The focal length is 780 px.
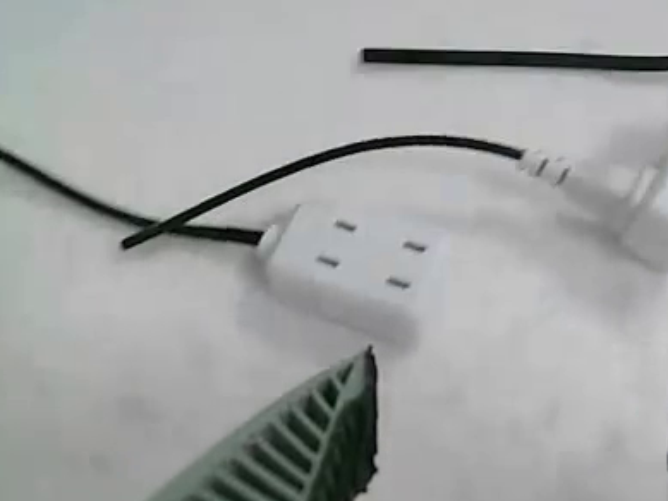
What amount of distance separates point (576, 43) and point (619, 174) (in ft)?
0.149

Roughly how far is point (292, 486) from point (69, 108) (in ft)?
0.570

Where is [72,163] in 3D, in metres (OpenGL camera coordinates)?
(-0.076, 0.025, -0.235)

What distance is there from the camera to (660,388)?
192 millimetres

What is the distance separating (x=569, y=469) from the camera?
0.617 ft

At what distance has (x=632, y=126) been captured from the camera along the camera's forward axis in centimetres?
21.9

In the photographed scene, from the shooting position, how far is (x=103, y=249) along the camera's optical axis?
0.225 meters

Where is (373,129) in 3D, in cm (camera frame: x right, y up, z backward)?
(1.2, 3.5, -22.7)

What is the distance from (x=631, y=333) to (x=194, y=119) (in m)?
0.138

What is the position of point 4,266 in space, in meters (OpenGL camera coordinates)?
(-0.091, -0.004, -0.226)

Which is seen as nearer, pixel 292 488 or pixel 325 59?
pixel 292 488

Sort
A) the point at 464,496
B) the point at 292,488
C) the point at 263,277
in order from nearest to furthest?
the point at 292,488 < the point at 464,496 < the point at 263,277

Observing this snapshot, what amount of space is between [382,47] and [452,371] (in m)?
0.102

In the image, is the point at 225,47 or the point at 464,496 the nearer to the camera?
the point at 464,496

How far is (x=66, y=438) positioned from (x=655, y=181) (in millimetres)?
167

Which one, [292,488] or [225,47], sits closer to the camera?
[292,488]

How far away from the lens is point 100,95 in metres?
0.242

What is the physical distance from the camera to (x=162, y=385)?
20.8 centimetres

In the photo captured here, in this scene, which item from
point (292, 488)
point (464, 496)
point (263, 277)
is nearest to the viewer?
point (292, 488)

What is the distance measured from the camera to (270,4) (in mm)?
247

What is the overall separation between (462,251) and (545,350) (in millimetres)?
34

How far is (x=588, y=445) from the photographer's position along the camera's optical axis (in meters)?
0.189

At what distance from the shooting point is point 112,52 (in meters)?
0.247
